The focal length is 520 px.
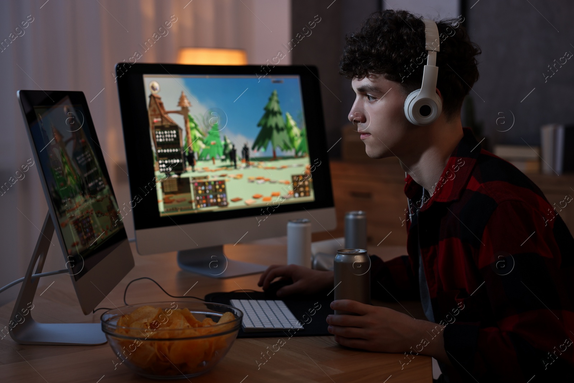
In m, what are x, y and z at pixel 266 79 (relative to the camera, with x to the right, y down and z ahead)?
(-0.06, -0.31, 1.43)

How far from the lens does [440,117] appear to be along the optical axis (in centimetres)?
103

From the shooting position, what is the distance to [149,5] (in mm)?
2957

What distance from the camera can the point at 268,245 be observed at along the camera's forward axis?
68.4 inches

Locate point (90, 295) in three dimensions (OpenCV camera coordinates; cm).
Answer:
(-32, 17, 84)

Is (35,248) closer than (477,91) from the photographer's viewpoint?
Yes

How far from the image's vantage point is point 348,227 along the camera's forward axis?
1432mm

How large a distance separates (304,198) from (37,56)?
1.73 m

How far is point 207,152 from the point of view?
133 centimetres

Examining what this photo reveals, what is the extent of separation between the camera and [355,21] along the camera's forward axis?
12.7 feet

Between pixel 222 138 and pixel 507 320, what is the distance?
2.74ft

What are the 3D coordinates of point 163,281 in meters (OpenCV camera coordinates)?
(-0.30, 0.22, 1.27)

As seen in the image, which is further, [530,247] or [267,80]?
[267,80]

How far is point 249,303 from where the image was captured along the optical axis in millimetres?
1029

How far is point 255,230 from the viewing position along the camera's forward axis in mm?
1401

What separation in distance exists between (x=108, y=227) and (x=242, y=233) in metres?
0.44

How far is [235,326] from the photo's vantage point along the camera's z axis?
726mm

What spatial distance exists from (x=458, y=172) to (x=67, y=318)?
78cm

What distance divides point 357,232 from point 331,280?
1.10ft

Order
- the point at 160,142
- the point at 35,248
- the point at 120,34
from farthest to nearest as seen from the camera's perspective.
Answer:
1. the point at 120,34
2. the point at 160,142
3. the point at 35,248

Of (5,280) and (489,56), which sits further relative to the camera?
(489,56)

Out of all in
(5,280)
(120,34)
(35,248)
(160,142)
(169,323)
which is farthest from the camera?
(120,34)

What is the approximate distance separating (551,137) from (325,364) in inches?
90.3
